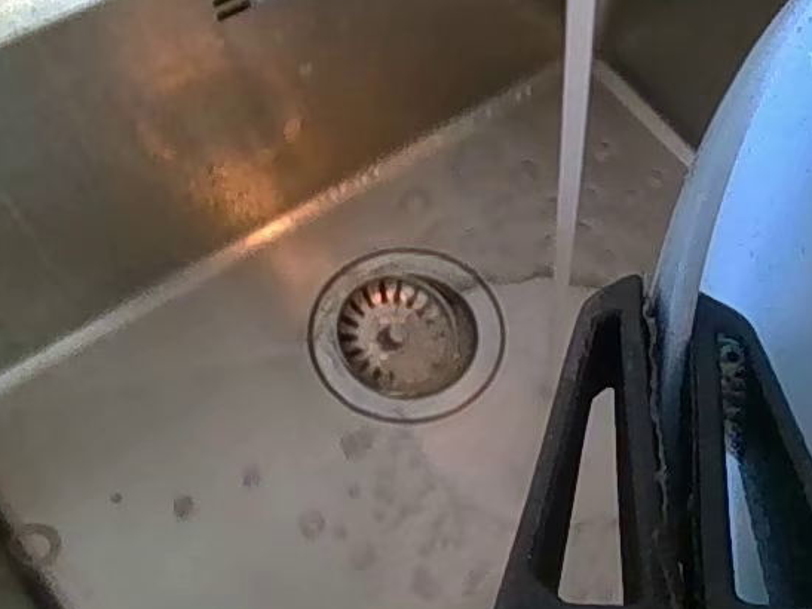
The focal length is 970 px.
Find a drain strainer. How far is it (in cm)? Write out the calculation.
Position in the image: (408, 324)
Endpoints: (309, 335), (502, 335)
Size in the image = 502 - 309 = 193 px
Real size: about 12.0 cm
Depth = focal length * real size / size in the image = 970 * 12.0 / 193 = 60.3 cm
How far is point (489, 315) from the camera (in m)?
0.617
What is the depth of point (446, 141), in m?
0.669
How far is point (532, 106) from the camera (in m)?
0.688
